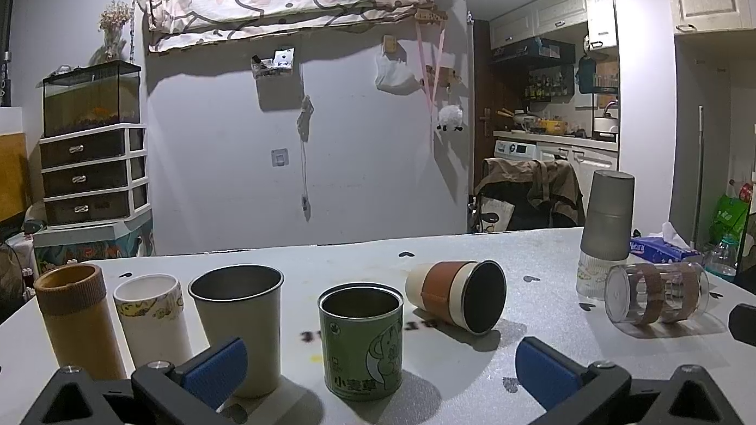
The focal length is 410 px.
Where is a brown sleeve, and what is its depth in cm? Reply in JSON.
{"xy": [442, 290], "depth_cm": 43.2}
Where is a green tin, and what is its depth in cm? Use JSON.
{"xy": [361, 349], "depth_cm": 31.7}
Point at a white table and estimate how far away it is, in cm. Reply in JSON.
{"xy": [327, 262], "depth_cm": 67.4}
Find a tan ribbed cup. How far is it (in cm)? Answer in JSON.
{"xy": [77, 319], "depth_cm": 27.2}
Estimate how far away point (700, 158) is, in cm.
138.6
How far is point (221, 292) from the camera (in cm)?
34.5
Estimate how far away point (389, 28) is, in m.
1.202
